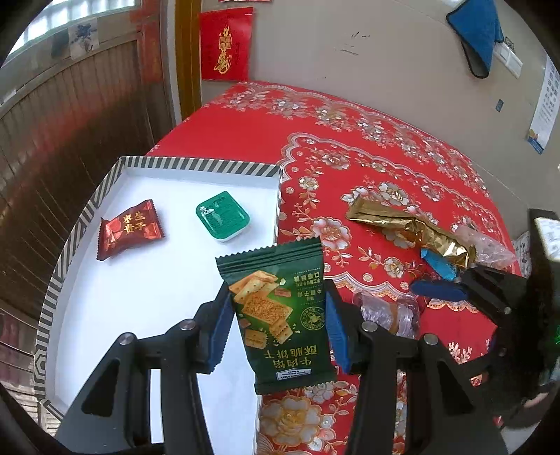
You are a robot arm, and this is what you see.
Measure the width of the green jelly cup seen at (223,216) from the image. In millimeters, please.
The green jelly cup seen at (223,216): about 43 mm.

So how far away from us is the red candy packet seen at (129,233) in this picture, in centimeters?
Close to 18 cm.

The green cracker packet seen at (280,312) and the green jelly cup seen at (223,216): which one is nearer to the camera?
It's the green cracker packet.

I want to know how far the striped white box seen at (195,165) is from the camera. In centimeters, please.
About 24 cm from the camera.

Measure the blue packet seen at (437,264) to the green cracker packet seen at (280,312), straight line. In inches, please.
My estimate is 9 in.

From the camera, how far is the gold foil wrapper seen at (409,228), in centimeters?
I'd estimate 22 cm.

